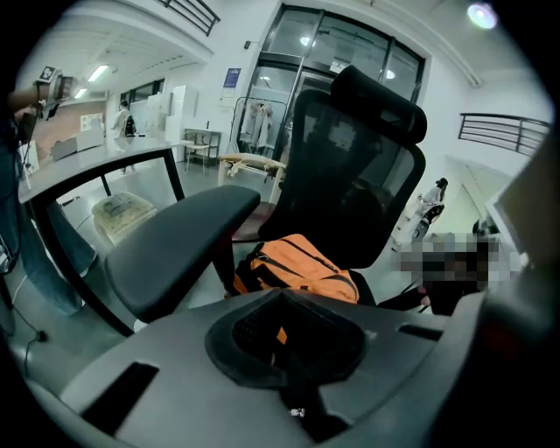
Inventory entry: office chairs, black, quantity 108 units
Q1. How much more distant than the surface at <258, 114> is the surface at <224, 135> in cm? Leave out the unit.
A1. 37.6

Q2. Distance from camera: which is greater, the surface at <395, 279> or the bag seen at <301, 269>?
A2. surface at <395, 279>

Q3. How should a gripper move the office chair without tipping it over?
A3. Push it slowly and steadily.

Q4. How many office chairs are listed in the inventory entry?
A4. The entry lists 108 units.

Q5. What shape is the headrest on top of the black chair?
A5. It is a wide, rounded rectangle.

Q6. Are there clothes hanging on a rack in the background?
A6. Yes, there are clothes hanging on a rack by the tall windows.

Q7. Tell me the distance from the viewpoint to the surface at <294, 164>. (in cm) Leave out the unit.
A7. 37.2

